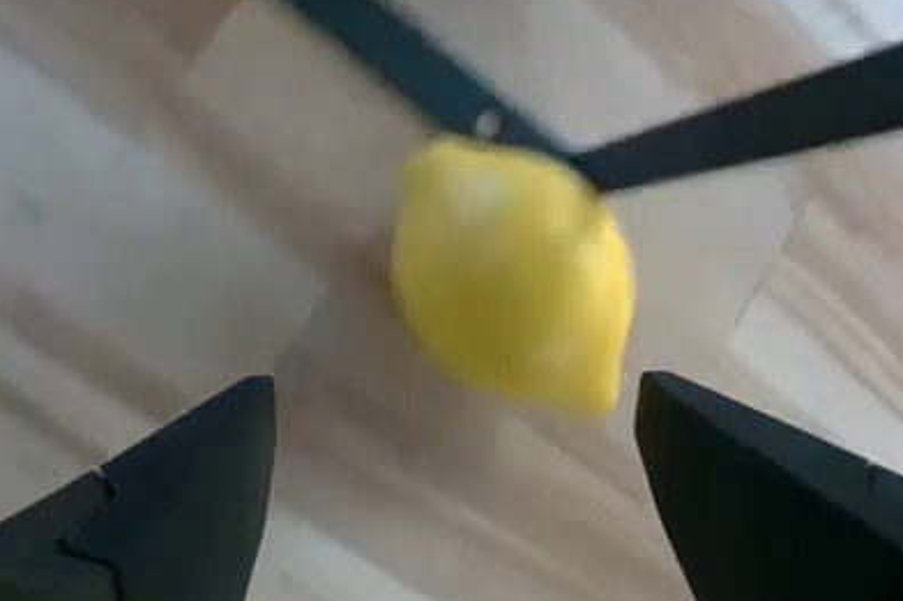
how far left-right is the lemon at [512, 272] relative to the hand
Right: 0.9 cm
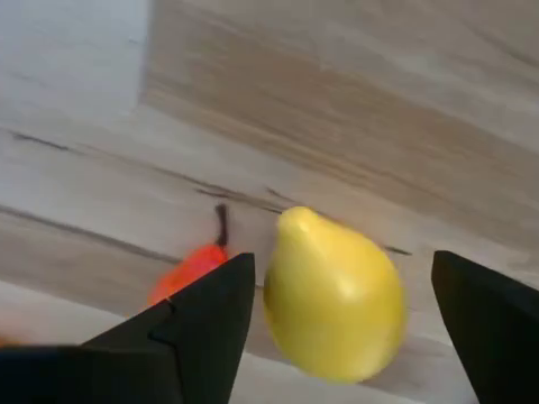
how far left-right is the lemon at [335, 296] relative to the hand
Left: 0.5 cm
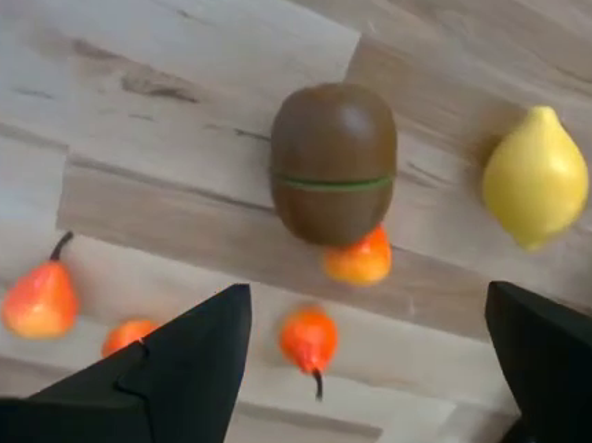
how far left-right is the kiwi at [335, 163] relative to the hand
Left: 1.1 cm
